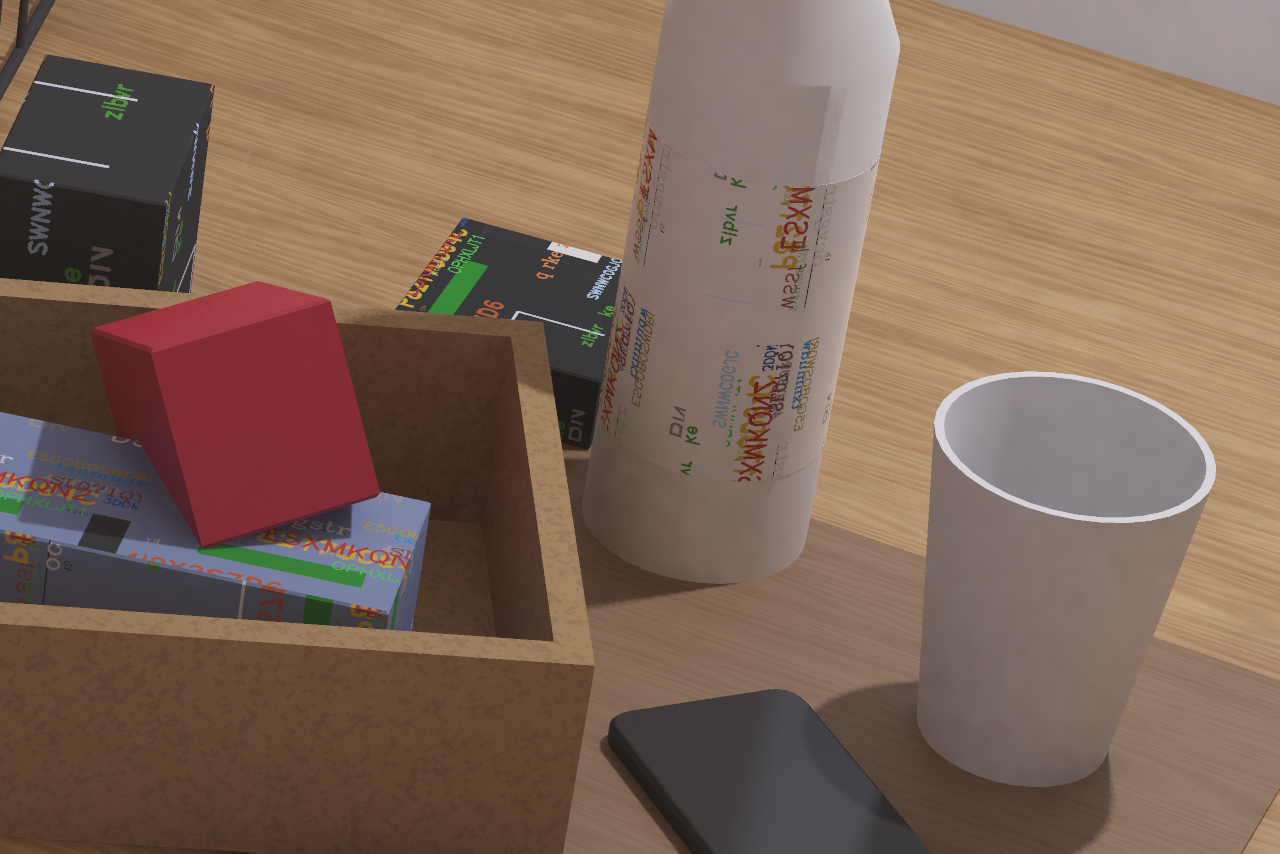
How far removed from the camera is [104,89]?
1.773 m

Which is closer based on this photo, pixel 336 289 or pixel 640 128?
pixel 336 289

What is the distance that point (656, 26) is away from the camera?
207.3 centimetres

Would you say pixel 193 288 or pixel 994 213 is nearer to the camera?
pixel 193 288

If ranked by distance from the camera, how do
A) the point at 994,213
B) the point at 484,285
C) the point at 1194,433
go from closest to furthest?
1. the point at 1194,433
2. the point at 484,285
3. the point at 994,213

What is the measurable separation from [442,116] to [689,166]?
34.3 cm

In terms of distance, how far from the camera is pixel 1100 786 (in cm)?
165.3

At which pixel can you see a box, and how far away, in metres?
(104, 177), 1.720 metres

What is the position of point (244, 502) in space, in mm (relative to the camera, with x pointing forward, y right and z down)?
(1569, -119, 23)

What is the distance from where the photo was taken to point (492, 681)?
1.532 metres

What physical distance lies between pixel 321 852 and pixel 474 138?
0.475 meters

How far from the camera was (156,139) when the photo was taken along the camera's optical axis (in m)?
1.748

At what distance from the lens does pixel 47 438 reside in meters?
1.608

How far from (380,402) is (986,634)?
22.1cm

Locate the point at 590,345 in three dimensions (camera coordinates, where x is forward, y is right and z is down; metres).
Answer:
(1.788, -0.017, -0.028)

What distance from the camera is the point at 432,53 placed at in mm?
2024

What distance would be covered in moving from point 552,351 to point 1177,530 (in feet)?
0.894

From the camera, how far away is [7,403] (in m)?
1.686
